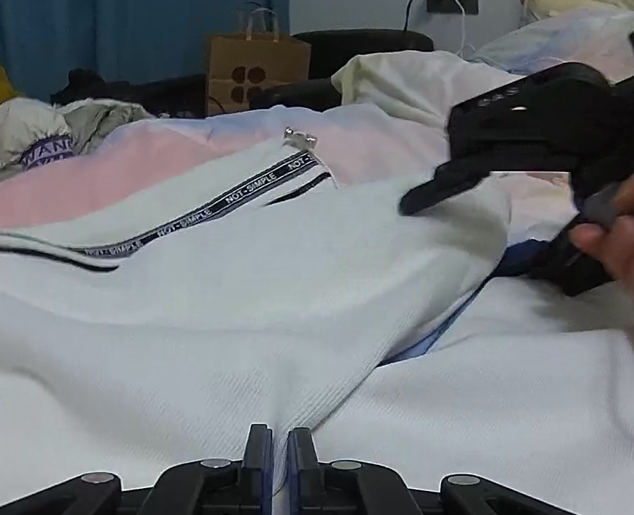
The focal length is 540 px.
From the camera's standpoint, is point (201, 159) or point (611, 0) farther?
point (611, 0)

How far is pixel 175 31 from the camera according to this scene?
164.2cm

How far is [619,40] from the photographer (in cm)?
63.5

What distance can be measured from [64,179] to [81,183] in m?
0.018

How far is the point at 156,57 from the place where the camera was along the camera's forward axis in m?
1.625

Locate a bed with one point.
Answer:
[602,402]

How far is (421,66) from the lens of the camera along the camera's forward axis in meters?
0.697

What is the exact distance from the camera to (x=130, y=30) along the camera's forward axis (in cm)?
152.8

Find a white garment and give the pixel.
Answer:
[101, 329]

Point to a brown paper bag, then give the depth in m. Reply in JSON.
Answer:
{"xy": [257, 64], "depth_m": 1.496}

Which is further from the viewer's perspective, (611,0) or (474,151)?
(611,0)

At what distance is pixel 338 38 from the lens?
156.6 centimetres

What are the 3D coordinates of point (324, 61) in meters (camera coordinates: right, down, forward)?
(0.027, -0.585, 1.559)

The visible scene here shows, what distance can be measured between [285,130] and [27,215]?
0.862ft

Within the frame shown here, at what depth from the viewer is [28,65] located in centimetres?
133.6

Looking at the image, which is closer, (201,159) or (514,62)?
(201,159)

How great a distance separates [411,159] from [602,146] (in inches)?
9.70

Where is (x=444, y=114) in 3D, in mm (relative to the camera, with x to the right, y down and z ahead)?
(155, -176, 641)

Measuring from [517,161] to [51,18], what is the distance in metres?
1.507

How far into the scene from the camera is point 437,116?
2.101ft
